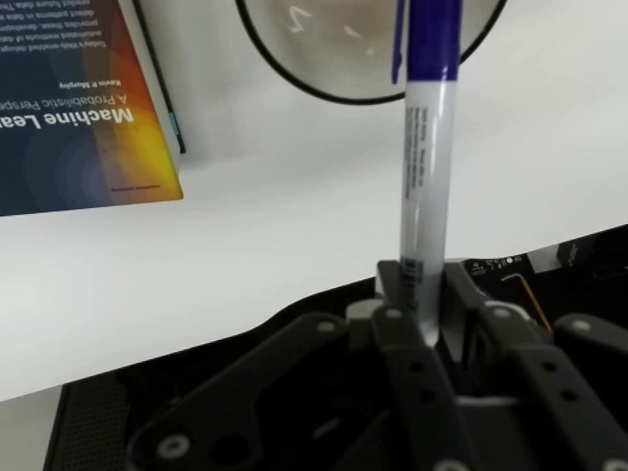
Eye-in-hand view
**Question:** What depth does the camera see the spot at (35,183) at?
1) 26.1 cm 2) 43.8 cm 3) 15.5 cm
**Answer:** 1

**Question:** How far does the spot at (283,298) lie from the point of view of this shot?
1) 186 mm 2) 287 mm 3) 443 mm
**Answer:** 3

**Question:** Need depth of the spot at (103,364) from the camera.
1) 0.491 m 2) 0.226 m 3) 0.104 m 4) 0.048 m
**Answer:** 1

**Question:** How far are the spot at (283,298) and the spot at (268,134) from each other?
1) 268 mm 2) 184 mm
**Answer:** 2

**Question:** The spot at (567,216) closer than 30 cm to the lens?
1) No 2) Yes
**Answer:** 1

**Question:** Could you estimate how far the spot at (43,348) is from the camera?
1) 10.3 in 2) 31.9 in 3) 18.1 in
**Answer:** 3

